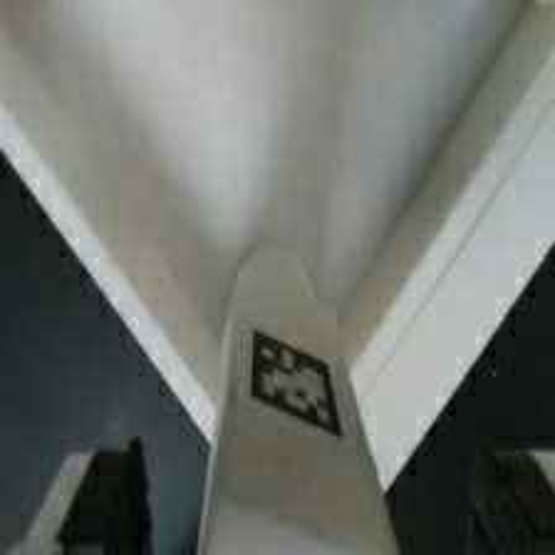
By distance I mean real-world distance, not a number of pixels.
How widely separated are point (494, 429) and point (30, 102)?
0.192m

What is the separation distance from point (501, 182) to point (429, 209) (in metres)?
0.022

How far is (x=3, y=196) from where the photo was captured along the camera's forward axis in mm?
143

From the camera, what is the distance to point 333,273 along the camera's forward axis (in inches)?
5.94

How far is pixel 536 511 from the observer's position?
7.1 centimetres

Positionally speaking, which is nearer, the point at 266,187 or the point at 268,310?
the point at 268,310

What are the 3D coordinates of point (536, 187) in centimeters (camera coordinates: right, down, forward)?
(7.9, -1.5, 12.2)

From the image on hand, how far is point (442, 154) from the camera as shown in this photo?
14.3 cm

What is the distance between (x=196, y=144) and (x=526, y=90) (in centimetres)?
10.7

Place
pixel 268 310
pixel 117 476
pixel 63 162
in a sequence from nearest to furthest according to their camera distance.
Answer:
pixel 117 476 → pixel 268 310 → pixel 63 162

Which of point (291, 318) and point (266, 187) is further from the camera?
point (266, 187)

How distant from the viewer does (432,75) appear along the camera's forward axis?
14.0cm

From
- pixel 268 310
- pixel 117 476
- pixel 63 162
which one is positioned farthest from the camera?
pixel 63 162

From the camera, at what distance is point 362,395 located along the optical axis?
133mm

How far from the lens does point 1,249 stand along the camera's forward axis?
0.479ft

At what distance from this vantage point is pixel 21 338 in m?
0.152

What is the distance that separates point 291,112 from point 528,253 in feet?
0.269

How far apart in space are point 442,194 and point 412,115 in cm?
2.1

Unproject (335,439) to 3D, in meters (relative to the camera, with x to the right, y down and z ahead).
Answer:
(0.011, 0.020, 0.082)

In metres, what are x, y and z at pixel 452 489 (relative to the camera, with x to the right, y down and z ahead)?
(0.075, 0.054, 0.173)

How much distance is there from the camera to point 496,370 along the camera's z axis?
163mm

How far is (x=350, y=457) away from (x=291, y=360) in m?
0.023
